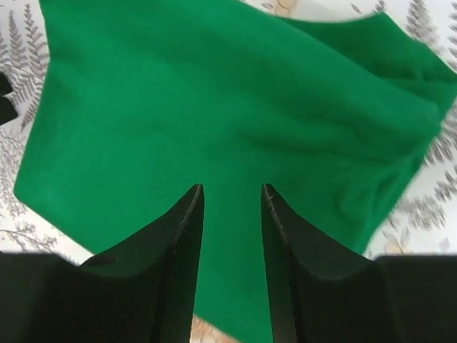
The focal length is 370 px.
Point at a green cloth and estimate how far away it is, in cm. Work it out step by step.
Position in the image: (180, 87)
Opposite edges: (43, 14), (381, 220)
Size in the image = √((381 − 43)² + (220 − 14)²) = 396 px
True size ≈ 23.2 cm
Distance from the camera = focal length × true size / size in the image = 370 × 23.2 / 396 = 21.7 cm
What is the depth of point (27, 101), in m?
0.29
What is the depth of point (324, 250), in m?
0.08
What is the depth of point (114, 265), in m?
0.07
